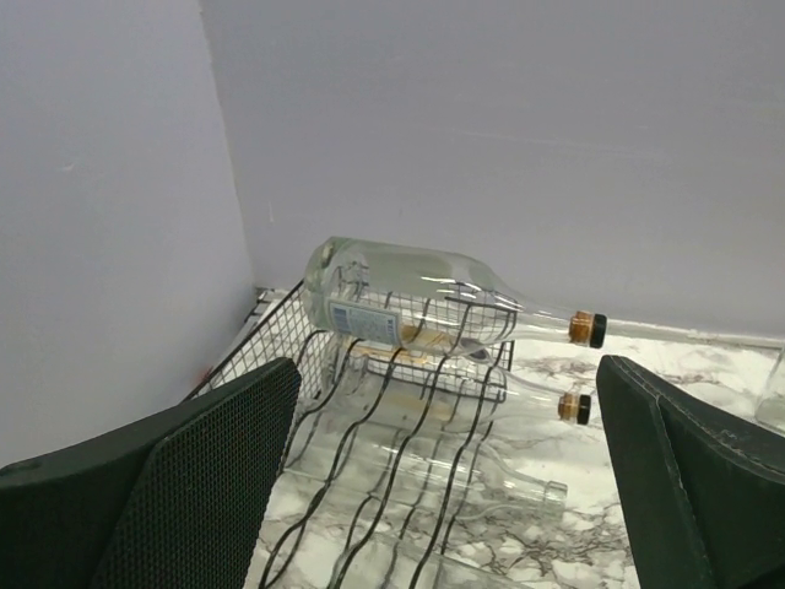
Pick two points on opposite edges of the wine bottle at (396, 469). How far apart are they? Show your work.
True size ≈ 25.5 cm
Opposite edges: (294, 460), (564, 484)
Apparent size = sqrt((564 - 294)^2 + (484 - 460)^2) = 271 px
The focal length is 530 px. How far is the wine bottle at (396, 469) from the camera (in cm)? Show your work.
Distance from the camera = focal length * true size / apparent size = 530 * 25.5 / 271 = 49.9 cm
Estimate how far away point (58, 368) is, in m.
0.414
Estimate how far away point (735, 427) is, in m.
0.091
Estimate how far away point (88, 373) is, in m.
0.446
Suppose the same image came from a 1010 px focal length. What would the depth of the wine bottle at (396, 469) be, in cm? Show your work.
Distance from the camera = focal length * true size / apparent size = 1010 * 25.5 / 271 = 95.0 cm
